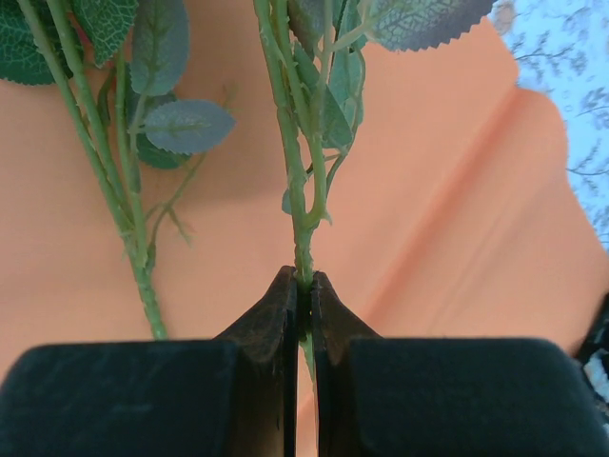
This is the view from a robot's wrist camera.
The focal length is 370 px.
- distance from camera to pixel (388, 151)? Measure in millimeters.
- I'd say 210 mm.
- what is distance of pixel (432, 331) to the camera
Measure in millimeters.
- Looks like 259 mm.
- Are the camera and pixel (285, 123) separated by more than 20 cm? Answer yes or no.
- no
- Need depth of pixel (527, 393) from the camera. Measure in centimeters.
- The camera is 3.0 cm from pixel (527, 393).
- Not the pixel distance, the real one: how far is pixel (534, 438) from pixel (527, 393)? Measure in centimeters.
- Around 0.3 cm.
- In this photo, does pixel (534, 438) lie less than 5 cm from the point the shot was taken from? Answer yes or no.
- yes
